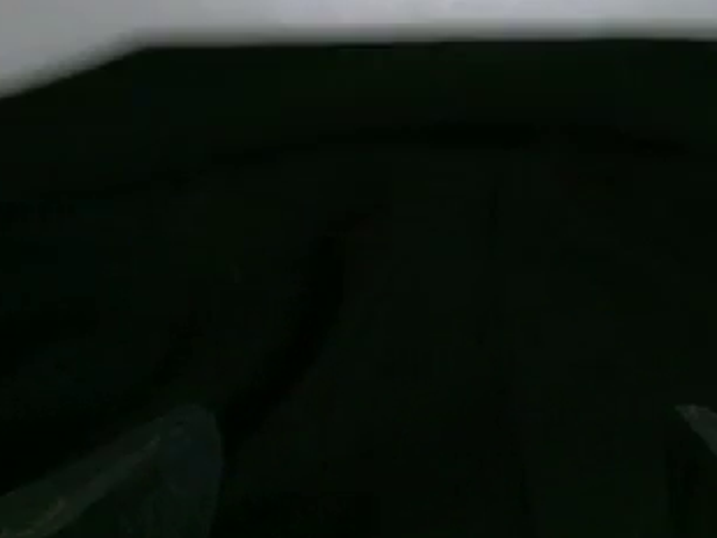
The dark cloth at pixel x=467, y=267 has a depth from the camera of 11 inches.
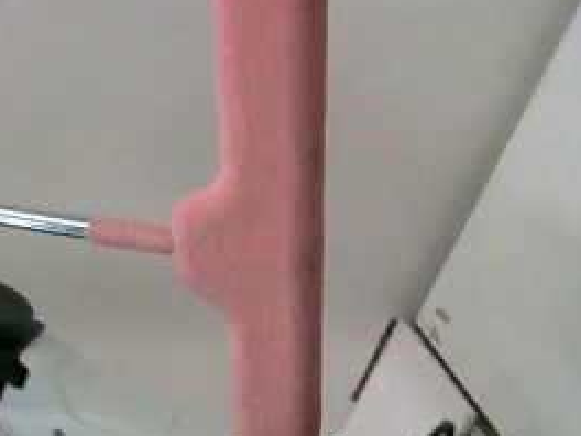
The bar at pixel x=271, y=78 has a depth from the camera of 4 inches.
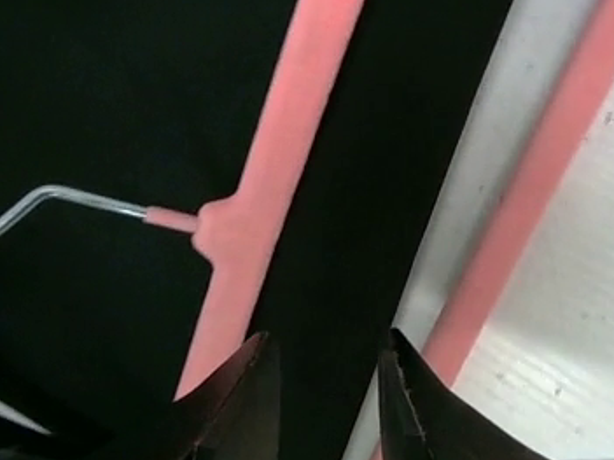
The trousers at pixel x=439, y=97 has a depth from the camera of 6 inches.
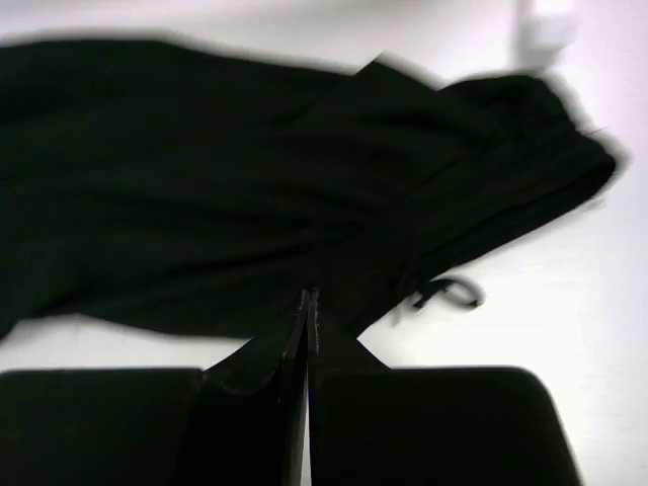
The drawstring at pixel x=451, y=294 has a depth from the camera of 12 inches.
